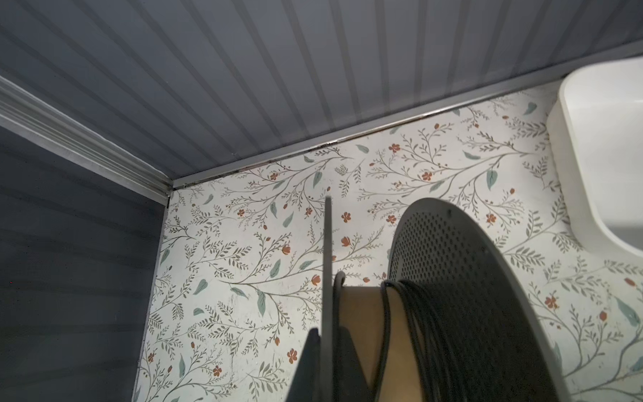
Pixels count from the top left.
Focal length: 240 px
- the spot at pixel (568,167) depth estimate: 30 centimeters
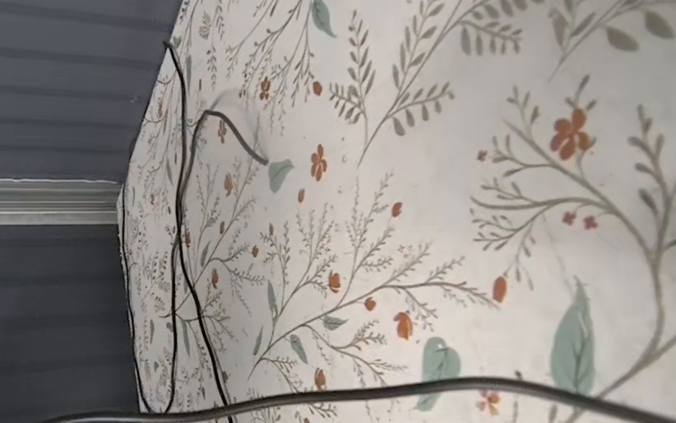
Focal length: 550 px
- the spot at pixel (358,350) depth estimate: 27 centimeters
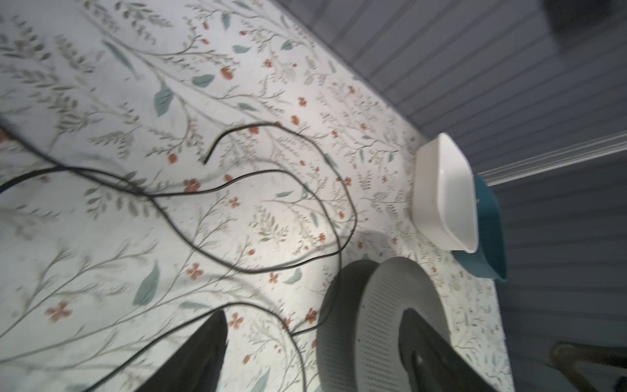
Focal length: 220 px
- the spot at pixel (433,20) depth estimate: 40 centimeters
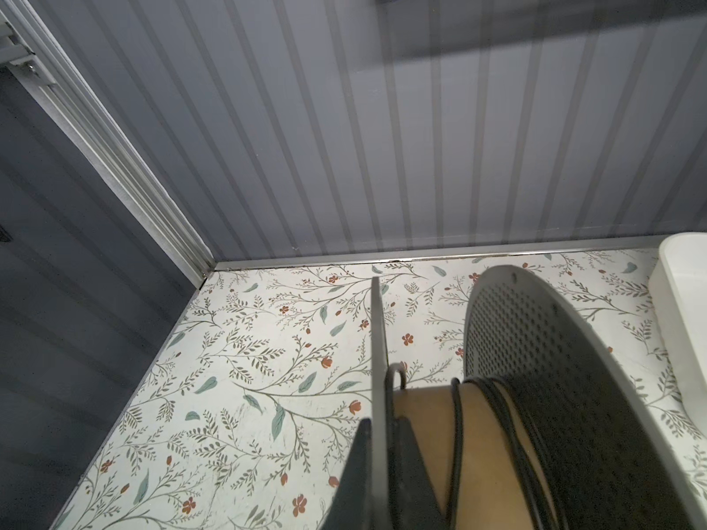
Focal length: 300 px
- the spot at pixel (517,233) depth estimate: 49 centimeters
